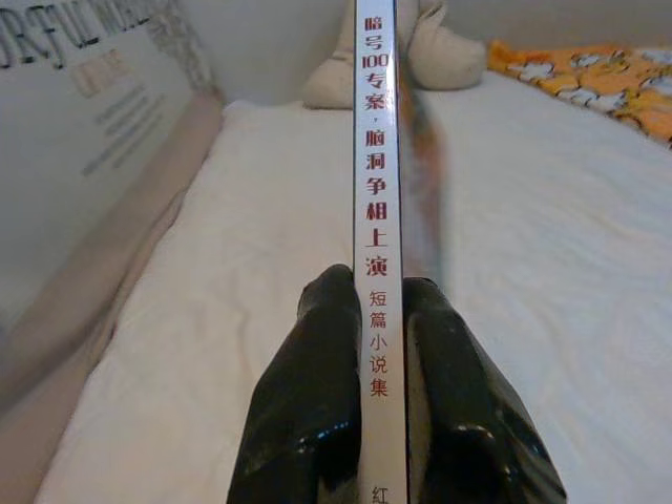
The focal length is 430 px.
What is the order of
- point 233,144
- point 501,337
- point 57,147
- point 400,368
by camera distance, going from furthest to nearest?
point 233,144 > point 57,147 > point 501,337 > point 400,368

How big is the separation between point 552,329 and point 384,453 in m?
0.363

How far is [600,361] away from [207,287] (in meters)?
0.407

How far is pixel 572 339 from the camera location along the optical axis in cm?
37.6

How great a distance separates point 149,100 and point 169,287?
42.2 centimetres

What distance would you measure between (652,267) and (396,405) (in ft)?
1.597

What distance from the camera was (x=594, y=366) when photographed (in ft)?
1.148

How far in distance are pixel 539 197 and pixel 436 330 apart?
0.583m

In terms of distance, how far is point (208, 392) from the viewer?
0.369 m

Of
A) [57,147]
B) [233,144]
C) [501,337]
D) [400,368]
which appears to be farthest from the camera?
[233,144]

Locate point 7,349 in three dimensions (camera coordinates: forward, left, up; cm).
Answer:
(36.1, 28.6, -8.3)

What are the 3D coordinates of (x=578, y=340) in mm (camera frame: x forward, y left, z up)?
(374, -212, -79)

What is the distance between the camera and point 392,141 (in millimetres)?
93

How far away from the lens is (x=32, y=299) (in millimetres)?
400

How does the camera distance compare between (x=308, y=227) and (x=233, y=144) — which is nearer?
(x=308, y=227)

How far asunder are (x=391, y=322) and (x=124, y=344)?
0.426 m

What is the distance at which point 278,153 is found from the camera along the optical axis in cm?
83.0

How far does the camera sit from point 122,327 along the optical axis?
0.456 m

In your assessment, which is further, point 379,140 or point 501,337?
point 501,337

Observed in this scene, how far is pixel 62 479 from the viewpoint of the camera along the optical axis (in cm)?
31.7

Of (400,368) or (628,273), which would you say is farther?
(628,273)

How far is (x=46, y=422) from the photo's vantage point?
358 millimetres

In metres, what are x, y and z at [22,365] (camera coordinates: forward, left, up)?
(0.371, 0.281, -0.100)
